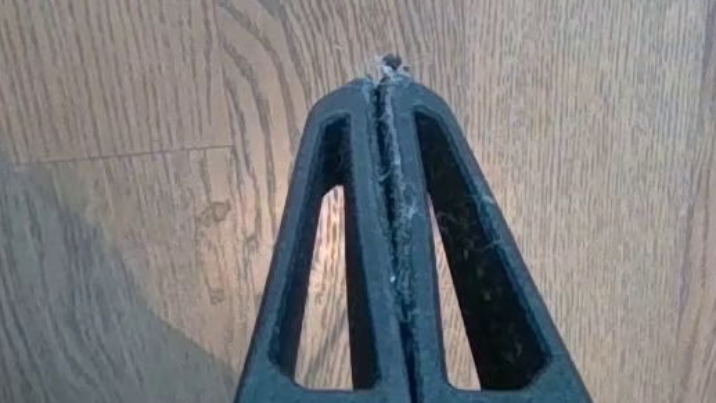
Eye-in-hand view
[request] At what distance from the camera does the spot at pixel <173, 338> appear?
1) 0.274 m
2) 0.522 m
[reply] 2
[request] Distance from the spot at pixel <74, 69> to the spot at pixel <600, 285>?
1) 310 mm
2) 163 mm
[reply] 1
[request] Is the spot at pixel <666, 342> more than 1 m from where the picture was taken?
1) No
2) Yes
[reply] 1
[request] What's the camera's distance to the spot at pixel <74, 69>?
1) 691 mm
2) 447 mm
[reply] 2
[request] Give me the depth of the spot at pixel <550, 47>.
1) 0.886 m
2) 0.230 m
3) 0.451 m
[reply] 3
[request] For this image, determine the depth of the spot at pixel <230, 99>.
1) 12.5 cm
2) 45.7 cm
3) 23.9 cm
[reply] 2
